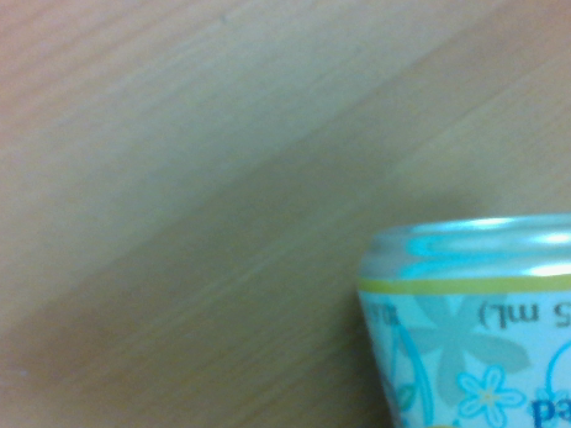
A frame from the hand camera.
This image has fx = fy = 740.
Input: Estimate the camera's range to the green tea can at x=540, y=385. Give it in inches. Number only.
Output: 3.8
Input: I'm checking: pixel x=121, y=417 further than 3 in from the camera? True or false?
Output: True
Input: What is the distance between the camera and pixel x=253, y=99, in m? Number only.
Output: 0.137
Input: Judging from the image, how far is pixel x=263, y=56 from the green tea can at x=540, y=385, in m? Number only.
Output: 0.076
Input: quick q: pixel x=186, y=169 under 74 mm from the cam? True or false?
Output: False
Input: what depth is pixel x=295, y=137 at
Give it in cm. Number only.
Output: 13.7
